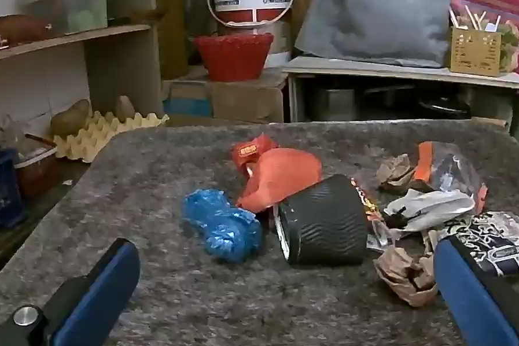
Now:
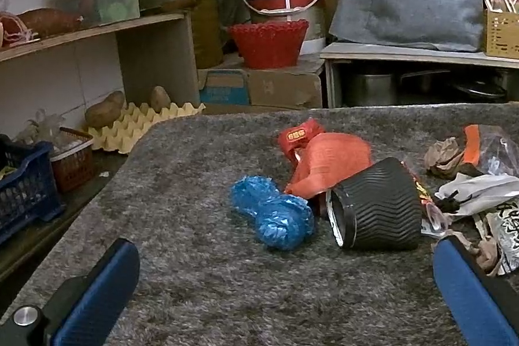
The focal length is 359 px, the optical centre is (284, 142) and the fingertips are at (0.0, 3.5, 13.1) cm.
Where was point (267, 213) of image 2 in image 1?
[215, 226]
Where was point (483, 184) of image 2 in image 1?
[432, 201]
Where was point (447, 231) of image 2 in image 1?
[394, 246]
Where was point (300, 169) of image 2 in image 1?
[251, 183]
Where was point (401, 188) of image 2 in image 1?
[345, 205]
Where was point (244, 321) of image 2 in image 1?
[190, 329]
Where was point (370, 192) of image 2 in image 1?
[314, 208]
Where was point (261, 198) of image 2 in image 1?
[210, 211]
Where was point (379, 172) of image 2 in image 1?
[325, 189]
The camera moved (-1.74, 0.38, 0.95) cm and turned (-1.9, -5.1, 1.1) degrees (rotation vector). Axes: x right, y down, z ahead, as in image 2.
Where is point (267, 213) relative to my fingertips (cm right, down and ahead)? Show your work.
Same point in image 1: (215, 226)
Lens distortion: too large to triangulate
Estimated depth: about 30.1 cm
Right of the camera = (x - centre x) * depth / focal length = (267 - 284) * 30.1 / 359 = -1.4 cm
Down from the camera = (y - centre y) * depth / focal length = (213 - 142) * 30.1 / 359 = 6.0 cm
Offset = (right, down, depth) - fingertips = (-1.4, 6.0, 30.1) - (0.0, 3.5, 13.1) = (-1.4, 2.5, 17.0) cm
Between the fingers? no
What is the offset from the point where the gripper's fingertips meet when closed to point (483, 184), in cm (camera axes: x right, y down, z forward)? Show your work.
Same point in image 1: (432, 201)
Lens distortion: too large to triangulate
Estimated depth: about 30.0 cm
Right of the camera: about 18.9 cm
Down from the camera: about 4.0 cm
Offset = (right, down, depth) - fingertips = (18.9, 4.0, 30.0) - (0.0, 3.5, 13.1) = (18.9, 0.5, 16.9) cm
Between the fingers? no
